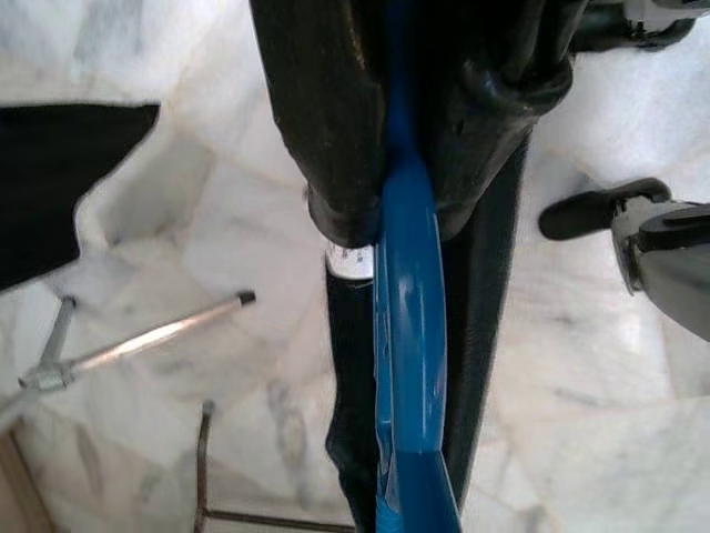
**What distance separates the surface at (162, 205) from the camera?
(a) 50 cm (b) 93 cm**
b

**Depth-wise, which is further back, the surface at (128, 31) or the surface at (432, 431)?
(a) the surface at (128, 31) (b) the surface at (432, 431)**
a

**distance camera the surface at (591, 117)
(a) 35 cm (b) 18 cm (c) 69 cm (d) 9 cm**
c

**Between the surface at (591, 117) and the surface at (435, 227), how far is it?
(a) 75 cm (b) 129 cm (c) 381 cm (d) 222 cm**
a

**Estimate how far from the lens the surface at (597, 217) is.
(a) 69 cm (b) 282 cm (c) 140 cm (d) 34 cm**
a

